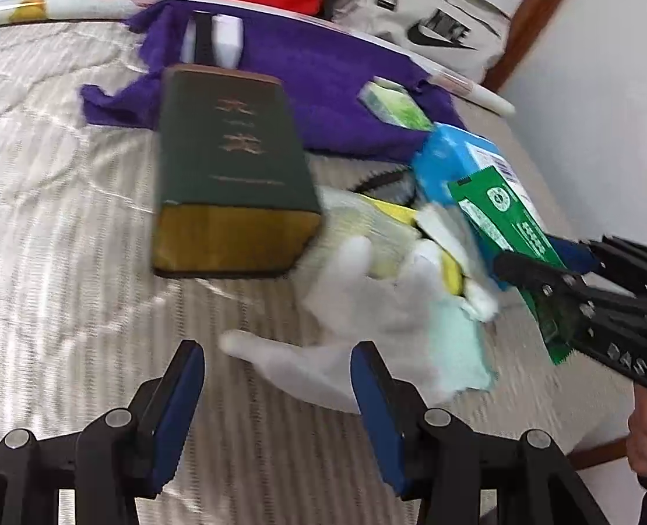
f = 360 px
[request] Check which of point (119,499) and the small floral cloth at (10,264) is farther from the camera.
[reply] I can't see the small floral cloth here.
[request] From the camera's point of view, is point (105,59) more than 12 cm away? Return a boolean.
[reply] True
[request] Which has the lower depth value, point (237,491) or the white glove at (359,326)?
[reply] Point (237,491).
